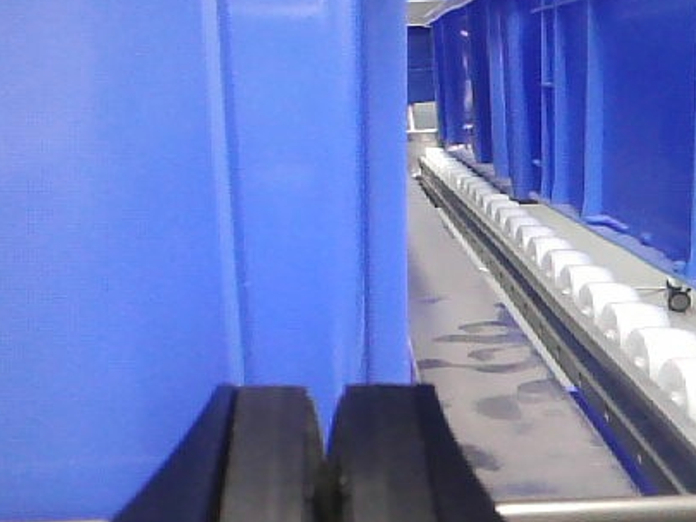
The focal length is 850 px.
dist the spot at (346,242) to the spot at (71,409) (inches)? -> 3.0 inches.
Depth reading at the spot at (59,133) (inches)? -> 7.0 inches.
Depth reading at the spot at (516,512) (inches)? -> 8.2 inches.
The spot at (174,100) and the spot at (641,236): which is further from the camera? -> The spot at (641,236).
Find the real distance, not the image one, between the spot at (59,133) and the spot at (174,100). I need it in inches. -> 1.0 inches.
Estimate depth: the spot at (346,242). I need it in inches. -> 7.6 inches.
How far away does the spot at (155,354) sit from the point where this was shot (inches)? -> 7.9 inches.
